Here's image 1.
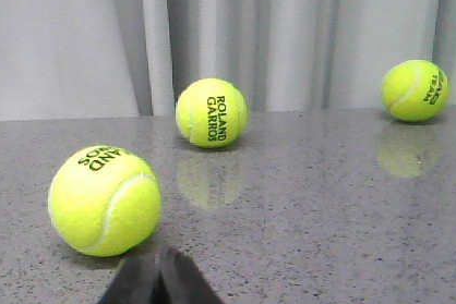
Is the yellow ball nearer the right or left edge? Left.
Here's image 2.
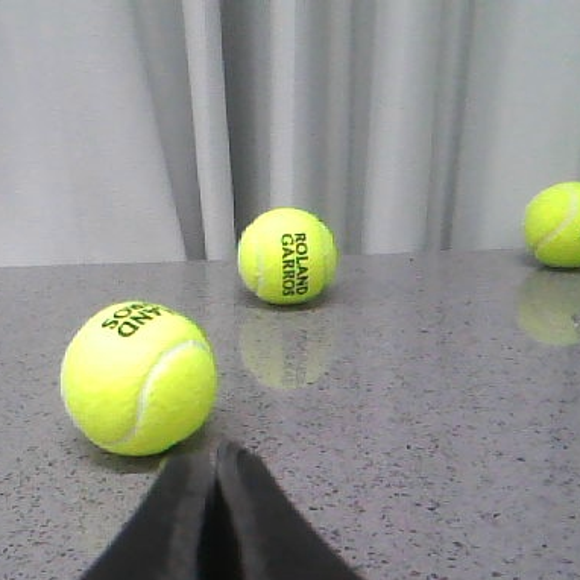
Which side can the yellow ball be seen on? Left.
